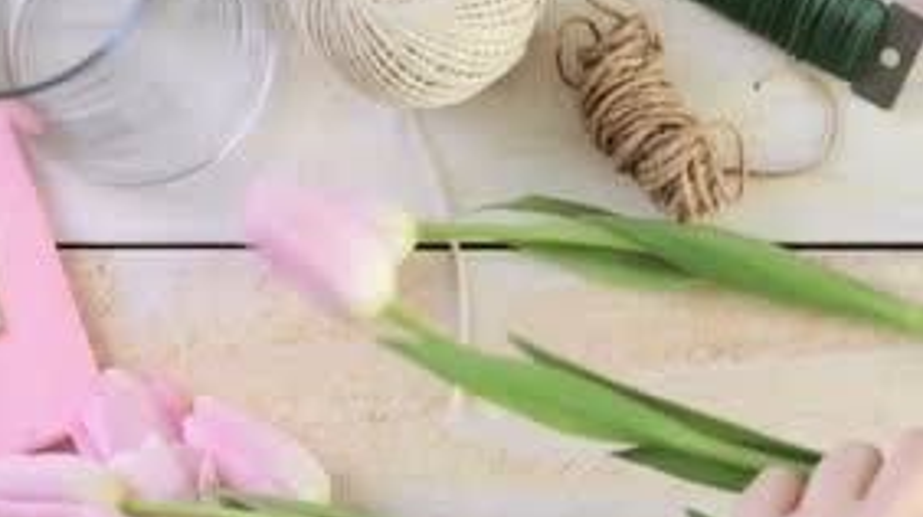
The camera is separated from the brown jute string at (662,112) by 91.9cm.
